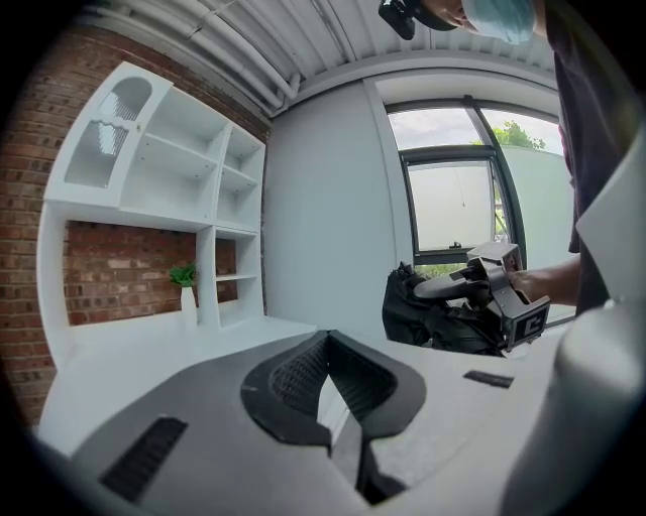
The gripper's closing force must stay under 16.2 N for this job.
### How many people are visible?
One.

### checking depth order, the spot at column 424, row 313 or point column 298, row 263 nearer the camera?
spot at column 424, row 313

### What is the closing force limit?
The closing force must stay under 16.2 N.

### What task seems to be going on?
Someone seems to be handling a black, fabric-like item with a hand-held gripper.

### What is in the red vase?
The vase is white; it holds green leaves.

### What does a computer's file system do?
It organises how files are stored and found on a storage device.

